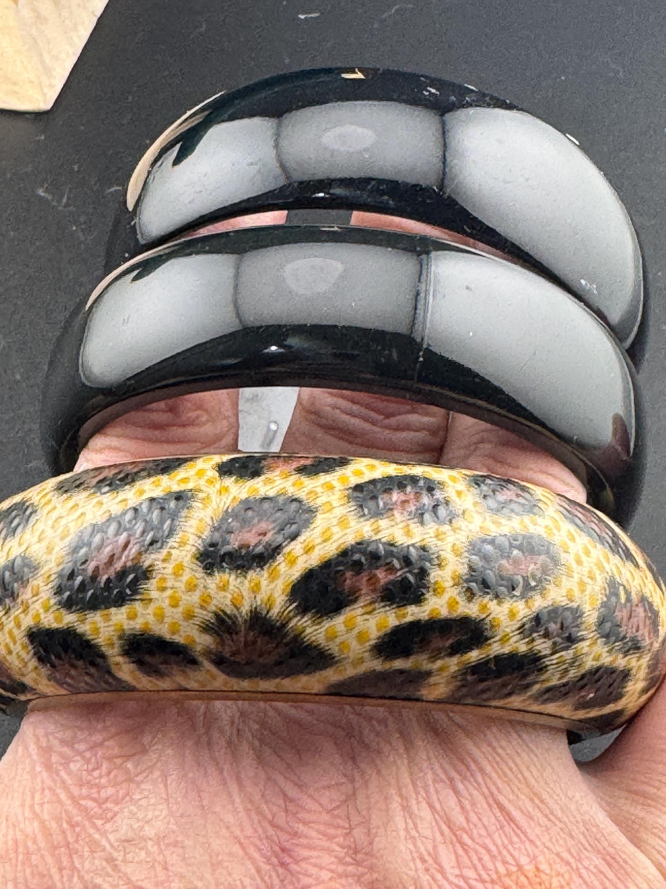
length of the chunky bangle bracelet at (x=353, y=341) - 7.3 centimeters.
